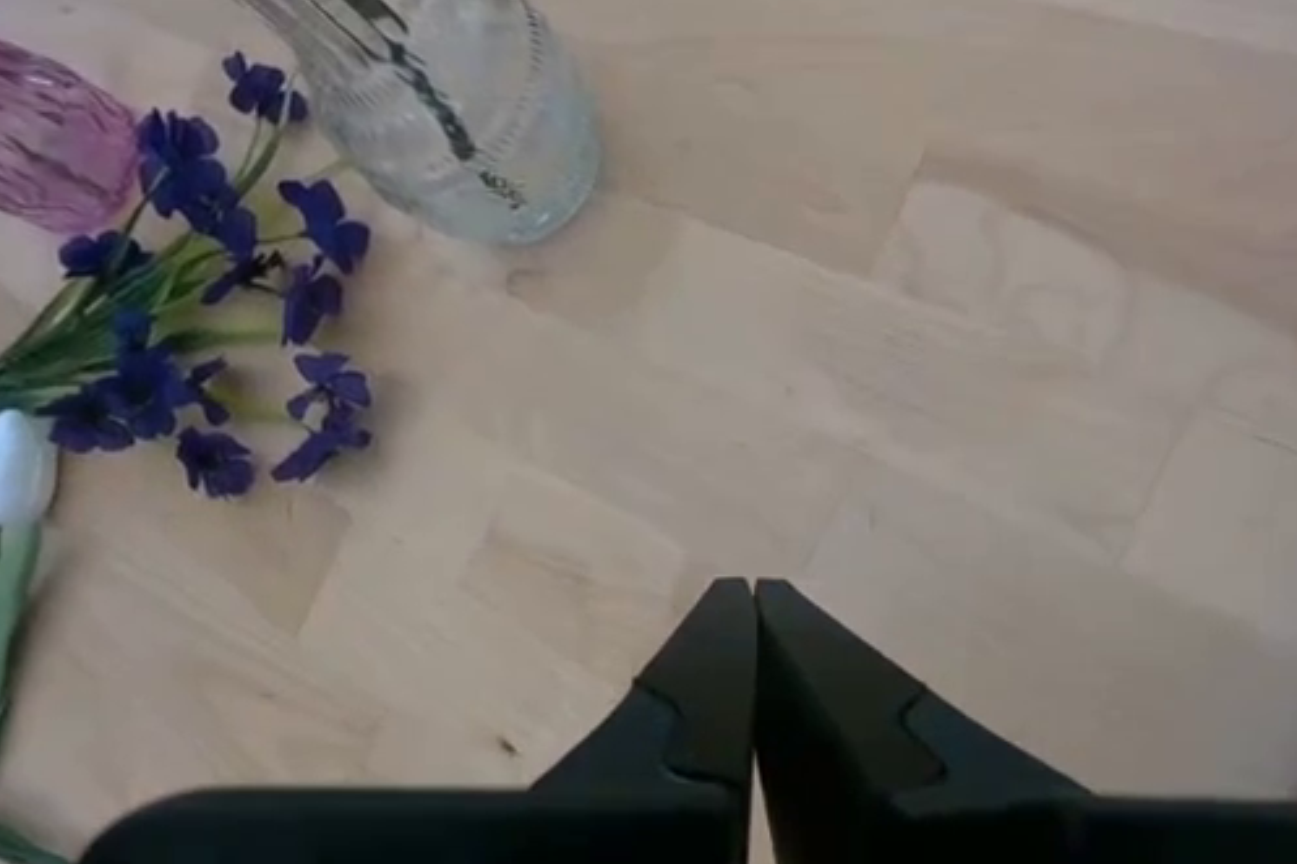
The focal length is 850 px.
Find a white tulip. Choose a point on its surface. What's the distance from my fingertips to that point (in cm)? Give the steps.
Where the fingertips would meet: pixel (760, 606), depth ≈ 10.9 cm
White tulip: pixel (3, 476), depth ≈ 33.6 cm
Ahead = object depth − fingertip depth = 33.6 − 10.9 = 22.7 cm
Right of the fingertips ≈ -28.2 cm
Down from the fingertips ≈ -1.3 cm
Straight-line distance = √(ahead² + right² + down²) = √(22.7² + (-28.2)² + (-1.3)²) = 36.2 cm
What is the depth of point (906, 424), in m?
0.238
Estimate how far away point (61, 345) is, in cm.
35.2
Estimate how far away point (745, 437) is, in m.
0.253
